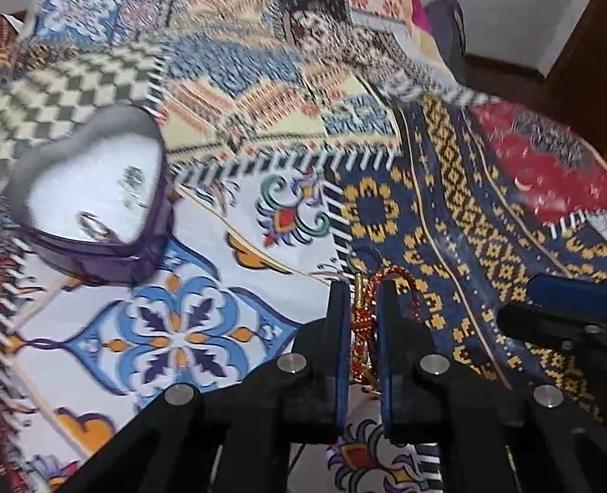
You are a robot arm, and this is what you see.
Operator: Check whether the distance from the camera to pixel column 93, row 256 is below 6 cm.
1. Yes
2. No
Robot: 2
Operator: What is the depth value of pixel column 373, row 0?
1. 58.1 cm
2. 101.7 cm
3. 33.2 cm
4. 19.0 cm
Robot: 1
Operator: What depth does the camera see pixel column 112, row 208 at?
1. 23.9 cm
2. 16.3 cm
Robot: 2
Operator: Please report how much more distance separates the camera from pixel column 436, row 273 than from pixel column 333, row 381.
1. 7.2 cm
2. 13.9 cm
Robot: 2
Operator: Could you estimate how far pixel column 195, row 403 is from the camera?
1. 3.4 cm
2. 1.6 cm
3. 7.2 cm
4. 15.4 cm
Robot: 3
